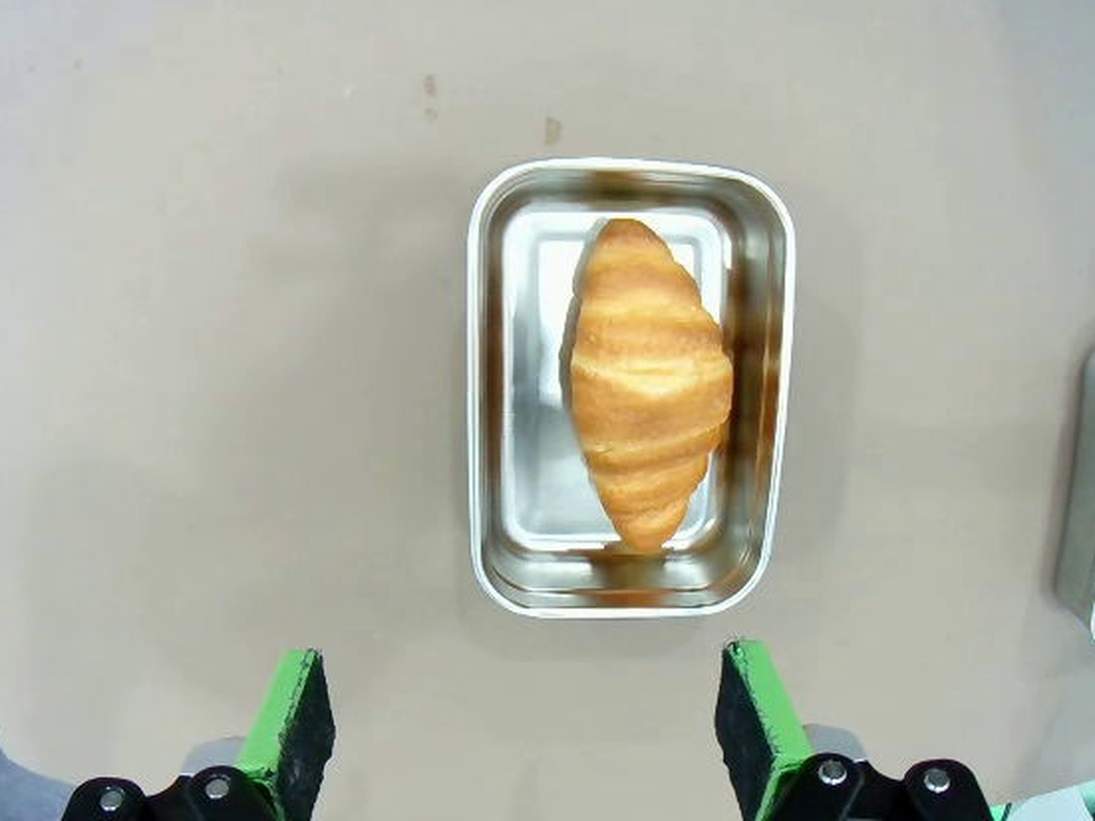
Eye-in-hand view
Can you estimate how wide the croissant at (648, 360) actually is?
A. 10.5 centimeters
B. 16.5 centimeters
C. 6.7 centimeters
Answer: C.
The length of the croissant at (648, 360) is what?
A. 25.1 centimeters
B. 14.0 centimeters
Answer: B.
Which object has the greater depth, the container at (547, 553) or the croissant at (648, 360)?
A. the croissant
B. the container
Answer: B.
